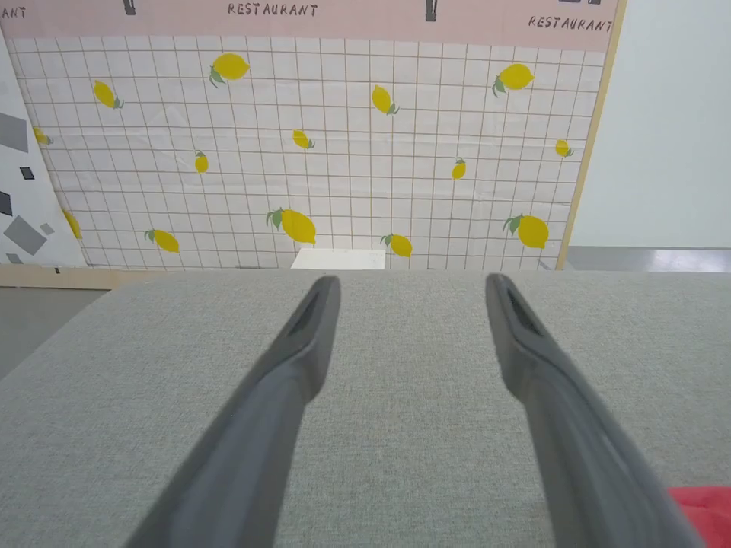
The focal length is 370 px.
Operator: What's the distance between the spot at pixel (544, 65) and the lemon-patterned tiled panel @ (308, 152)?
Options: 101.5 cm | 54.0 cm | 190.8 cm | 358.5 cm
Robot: 54.0 cm
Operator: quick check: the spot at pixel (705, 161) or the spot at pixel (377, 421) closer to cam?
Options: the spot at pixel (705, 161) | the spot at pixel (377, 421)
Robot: the spot at pixel (377, 421)
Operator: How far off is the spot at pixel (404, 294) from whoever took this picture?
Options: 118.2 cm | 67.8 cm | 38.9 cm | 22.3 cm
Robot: 38.9 cm
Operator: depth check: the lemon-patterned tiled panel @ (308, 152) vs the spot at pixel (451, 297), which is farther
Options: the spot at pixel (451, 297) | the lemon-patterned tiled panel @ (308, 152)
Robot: the lemon-patterned tiled panel @ (308, 152)
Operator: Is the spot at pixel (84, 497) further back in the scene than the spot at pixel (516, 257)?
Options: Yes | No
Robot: No
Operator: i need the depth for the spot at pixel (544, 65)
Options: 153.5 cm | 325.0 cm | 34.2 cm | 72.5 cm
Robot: 72.5 cm
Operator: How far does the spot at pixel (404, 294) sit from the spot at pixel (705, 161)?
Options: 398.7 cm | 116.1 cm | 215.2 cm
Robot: 116.1 cm
